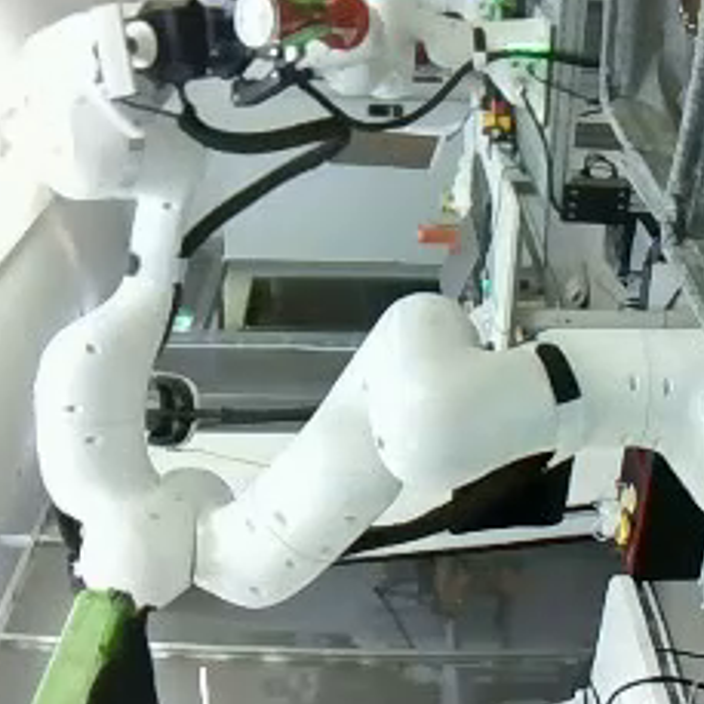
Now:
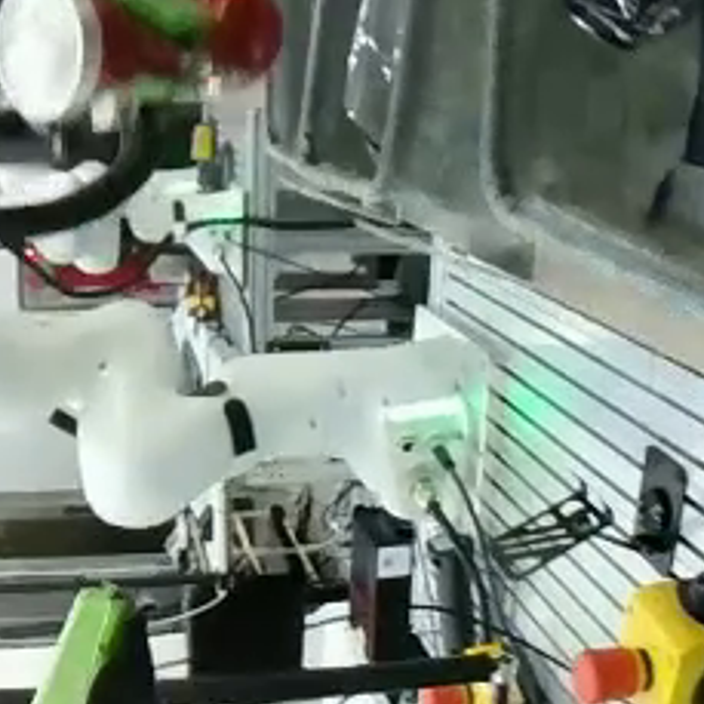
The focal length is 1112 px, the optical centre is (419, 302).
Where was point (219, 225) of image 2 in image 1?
[523, 58]
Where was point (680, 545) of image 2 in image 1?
out of view
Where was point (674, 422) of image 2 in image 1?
out of view
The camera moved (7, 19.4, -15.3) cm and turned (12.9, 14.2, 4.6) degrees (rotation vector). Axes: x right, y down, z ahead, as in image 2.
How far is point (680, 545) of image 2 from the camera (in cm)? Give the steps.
Same point in image 1: out of view, so can't triangulate
Depth by eye: about 74.8 cm
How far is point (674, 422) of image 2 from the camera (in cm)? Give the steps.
Same point in image 1: out of view, so can't triangulate
Depth by eye: about 75.6 cm
